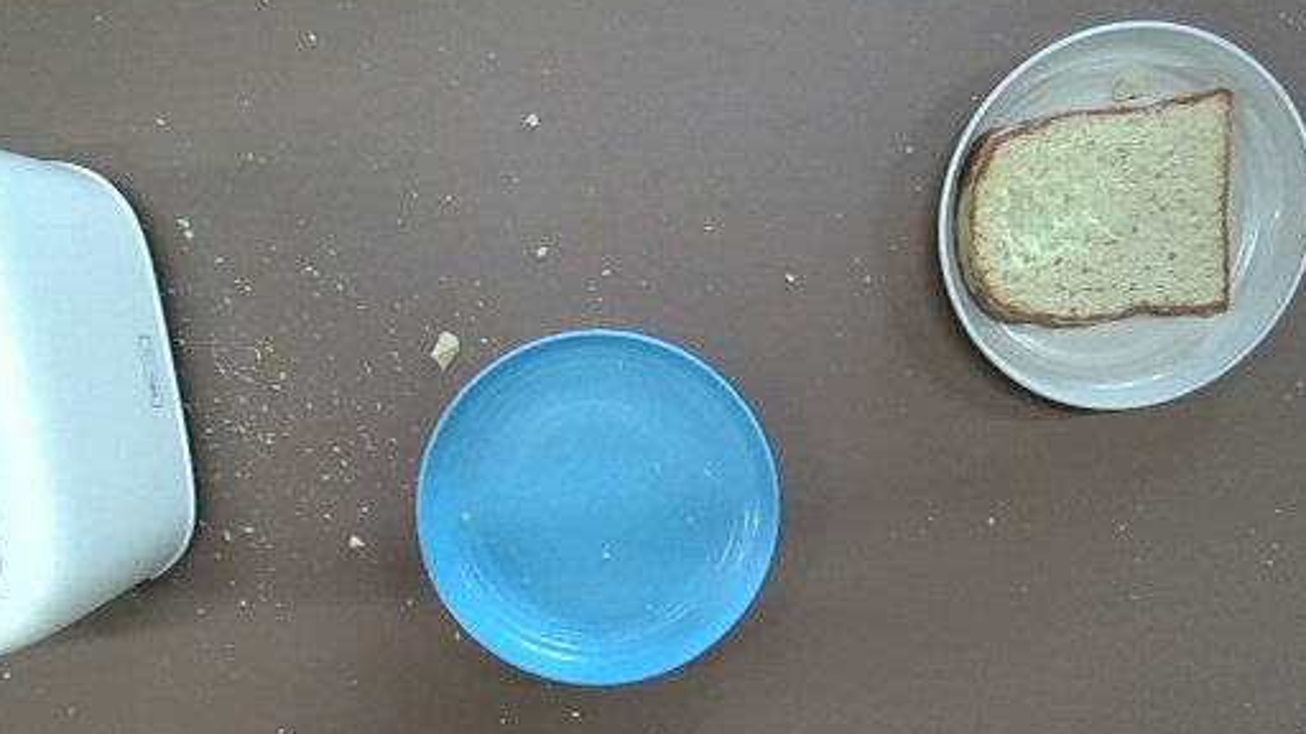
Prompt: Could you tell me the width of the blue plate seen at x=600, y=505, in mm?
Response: 198 mm

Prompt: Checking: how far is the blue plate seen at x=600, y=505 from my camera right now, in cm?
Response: 55.7 cm

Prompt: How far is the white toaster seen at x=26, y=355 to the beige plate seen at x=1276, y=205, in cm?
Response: 61.2 cm

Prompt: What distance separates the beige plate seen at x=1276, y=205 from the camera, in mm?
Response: 515 mm

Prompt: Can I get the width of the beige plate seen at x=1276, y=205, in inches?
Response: 7.8 in

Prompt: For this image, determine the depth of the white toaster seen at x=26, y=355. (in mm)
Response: 401 mm

